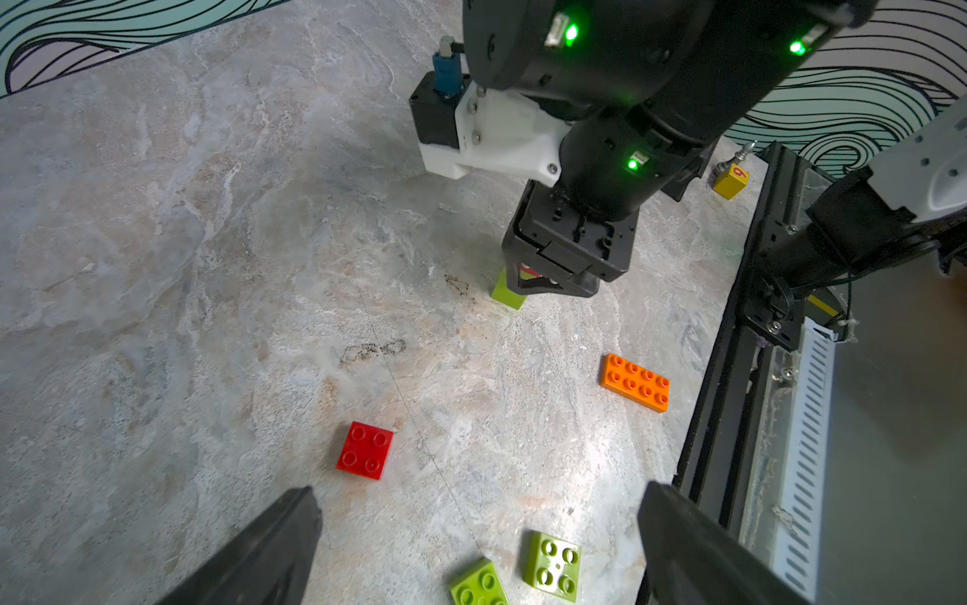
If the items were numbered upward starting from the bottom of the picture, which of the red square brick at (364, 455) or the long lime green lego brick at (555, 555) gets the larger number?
the red square brick
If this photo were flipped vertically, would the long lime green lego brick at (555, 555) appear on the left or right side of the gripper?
right
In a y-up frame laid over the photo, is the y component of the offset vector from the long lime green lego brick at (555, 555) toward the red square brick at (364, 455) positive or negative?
positive
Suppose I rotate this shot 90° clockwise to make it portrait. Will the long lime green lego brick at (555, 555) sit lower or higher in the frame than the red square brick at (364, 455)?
lower
